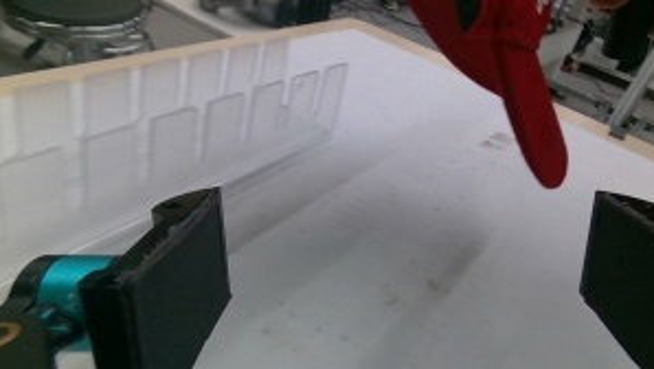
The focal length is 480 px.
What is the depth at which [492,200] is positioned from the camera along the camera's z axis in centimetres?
41.9

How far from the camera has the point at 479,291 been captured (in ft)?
1.025

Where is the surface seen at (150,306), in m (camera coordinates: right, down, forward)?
(-0.025, 0.017, 0.069)

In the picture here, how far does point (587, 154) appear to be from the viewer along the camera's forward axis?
55.4 centimetres

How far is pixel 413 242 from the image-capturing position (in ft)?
1.132

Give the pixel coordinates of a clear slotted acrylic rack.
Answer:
(165,117)

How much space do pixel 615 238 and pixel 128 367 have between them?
8.5 centimetres

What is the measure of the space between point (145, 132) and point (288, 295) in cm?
12.3

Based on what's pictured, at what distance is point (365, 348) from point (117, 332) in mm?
209

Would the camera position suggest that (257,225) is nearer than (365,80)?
Yes

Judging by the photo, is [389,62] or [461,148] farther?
[389,62]

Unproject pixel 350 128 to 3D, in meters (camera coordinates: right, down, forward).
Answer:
(0.024, -0.057, 0.486)

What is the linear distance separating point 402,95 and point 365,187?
0.235m

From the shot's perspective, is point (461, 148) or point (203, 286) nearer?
point (203, 286)

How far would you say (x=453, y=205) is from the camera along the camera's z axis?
1.317ft

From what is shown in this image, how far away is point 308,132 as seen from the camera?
403 mm

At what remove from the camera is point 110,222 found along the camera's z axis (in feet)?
0.945

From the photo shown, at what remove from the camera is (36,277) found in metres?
0.077
